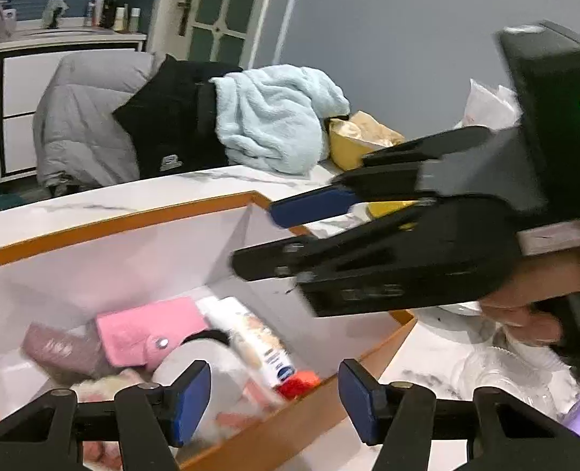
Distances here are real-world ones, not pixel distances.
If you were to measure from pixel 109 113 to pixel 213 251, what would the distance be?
630mm

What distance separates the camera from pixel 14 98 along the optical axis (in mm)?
1438

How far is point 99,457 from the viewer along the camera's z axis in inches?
7.74

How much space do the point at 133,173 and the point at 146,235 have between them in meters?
0.650

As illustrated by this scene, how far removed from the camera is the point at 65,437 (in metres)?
0.065

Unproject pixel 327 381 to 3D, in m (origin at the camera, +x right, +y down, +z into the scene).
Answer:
(0.023, 0.087, 0.228)

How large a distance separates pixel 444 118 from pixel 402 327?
2.556 ft

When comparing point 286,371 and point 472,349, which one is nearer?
point 286,371

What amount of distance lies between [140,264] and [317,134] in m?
0.517

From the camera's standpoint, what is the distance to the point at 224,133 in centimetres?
77.3

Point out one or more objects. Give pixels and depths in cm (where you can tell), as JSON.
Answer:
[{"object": "chair", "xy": [90, 128], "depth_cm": 84.4}, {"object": "mauve carton", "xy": [63, 349], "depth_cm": 22.6}, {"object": "pink snap wallet", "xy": [149, 333], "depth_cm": 34.0}, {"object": "white plush toy", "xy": [218, 386]}, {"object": "light-blue fleece", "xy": [277, 118], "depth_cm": 77.4}, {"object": "white tube", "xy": [256, 338], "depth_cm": 36.8}]

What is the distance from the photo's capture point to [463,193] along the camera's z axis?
0.507 ft

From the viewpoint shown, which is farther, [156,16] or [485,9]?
[156,16]

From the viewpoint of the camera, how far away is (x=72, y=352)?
226 millimetres

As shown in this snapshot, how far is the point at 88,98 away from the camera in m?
0.825

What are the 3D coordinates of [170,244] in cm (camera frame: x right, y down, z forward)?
(-11.4, 0.8, 37.2)

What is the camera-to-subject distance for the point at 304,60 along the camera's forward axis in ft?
3.907

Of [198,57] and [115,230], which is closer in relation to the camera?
[115,230]
